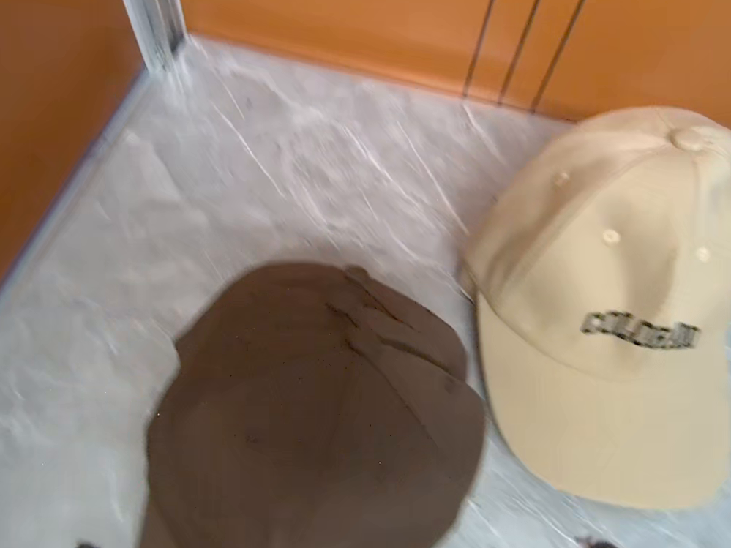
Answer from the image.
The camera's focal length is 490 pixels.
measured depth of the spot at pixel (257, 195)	43.7 cm.
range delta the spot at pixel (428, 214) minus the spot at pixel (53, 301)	6.8 cm.
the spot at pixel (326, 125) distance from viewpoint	48.5 cm.
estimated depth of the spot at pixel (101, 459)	31.9 cm.
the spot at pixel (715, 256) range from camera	30.7 cm.
